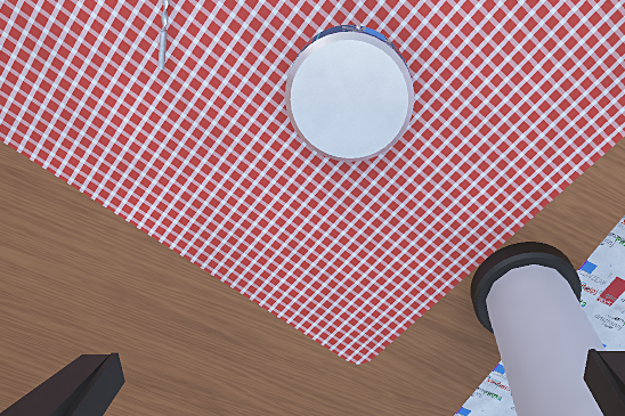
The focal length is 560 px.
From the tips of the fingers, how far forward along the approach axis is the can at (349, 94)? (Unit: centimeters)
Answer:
Roughly 27.7cm ahead of the tips.
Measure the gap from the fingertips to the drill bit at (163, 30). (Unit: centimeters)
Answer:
About 33.5cm from the drill bit at (163, 30).
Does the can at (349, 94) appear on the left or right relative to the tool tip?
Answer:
Should be left.
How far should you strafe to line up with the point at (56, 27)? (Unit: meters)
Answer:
For the point at (56, 27): 0.208m to the left.
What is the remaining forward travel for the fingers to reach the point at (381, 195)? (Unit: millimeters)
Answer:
Approx. 322mm.
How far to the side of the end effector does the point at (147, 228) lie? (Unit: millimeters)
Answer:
Best guess: 179mm to the left.
